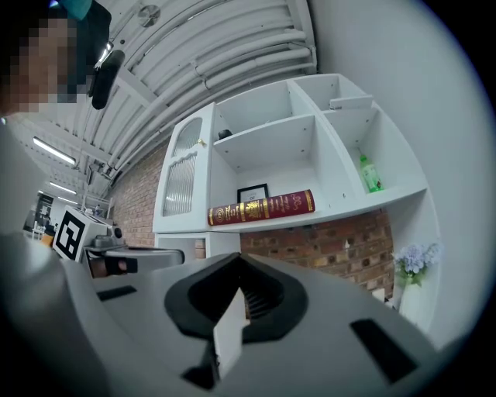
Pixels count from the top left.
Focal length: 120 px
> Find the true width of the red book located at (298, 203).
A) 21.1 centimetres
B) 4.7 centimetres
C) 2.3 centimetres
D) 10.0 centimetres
B
